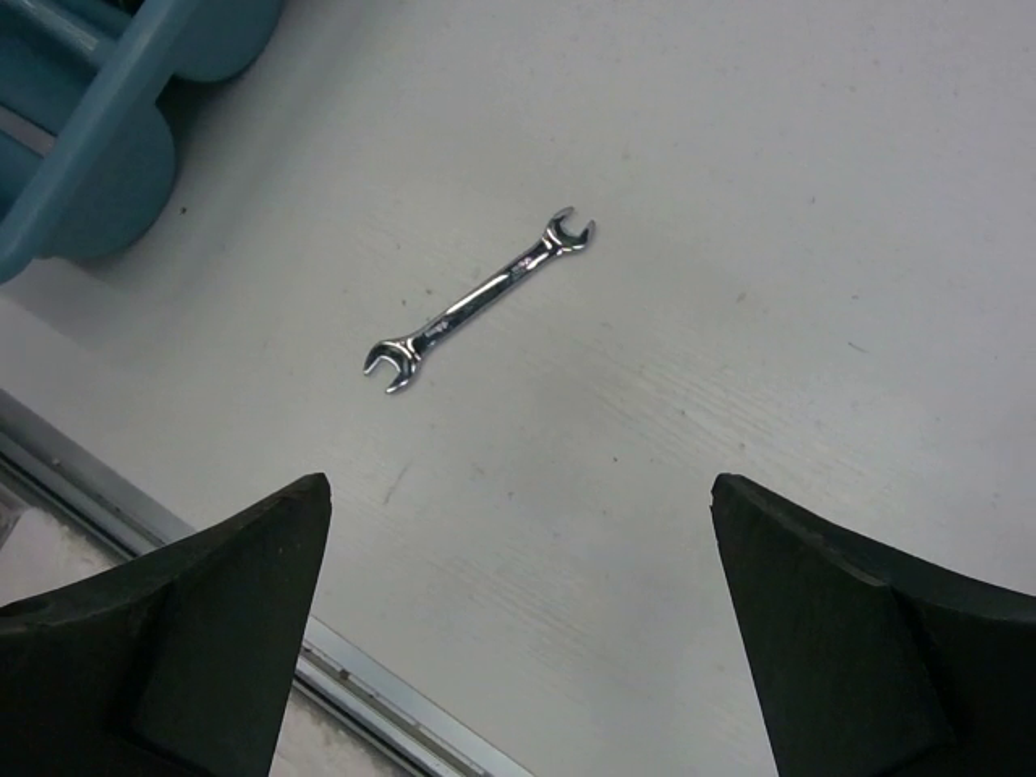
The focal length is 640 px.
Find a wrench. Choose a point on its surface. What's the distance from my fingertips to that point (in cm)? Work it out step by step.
Where the fingertips would meet: at (517, 493), depth ≈ 14.9 cm
Wrench: at (405, 352), depth ≈ 35.2 cm
Forward = object depth - fingertip depth = 35.2 - 14.9 = 20.3 cm
Right of the fingertips ≈ -6.4 cm
Down from the fingertips ≈ -4.6 cm
Straight-line distance = sqrt(forward^2 + right^2 + down^2) = sqrt(20.3^2 + (-6.4)^2 + (-4.6)^2) = 21.8 cm
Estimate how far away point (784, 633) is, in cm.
10.8
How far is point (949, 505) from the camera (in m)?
0.307
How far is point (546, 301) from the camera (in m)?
0.347
